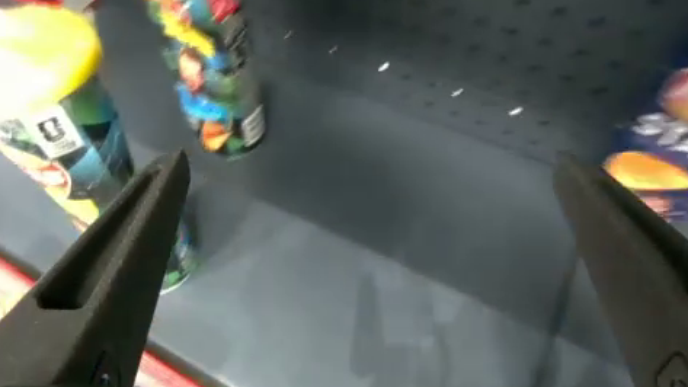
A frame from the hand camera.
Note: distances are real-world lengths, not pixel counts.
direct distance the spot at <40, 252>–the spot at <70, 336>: 383 millimeters
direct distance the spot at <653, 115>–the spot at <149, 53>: 489 millimeters
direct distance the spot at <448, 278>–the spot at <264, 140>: 214 millimeters
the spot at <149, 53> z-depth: 530 millimeters
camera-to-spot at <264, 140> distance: 459 millimeters
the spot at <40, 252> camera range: 389 millimeters
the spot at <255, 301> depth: 372 millimeters
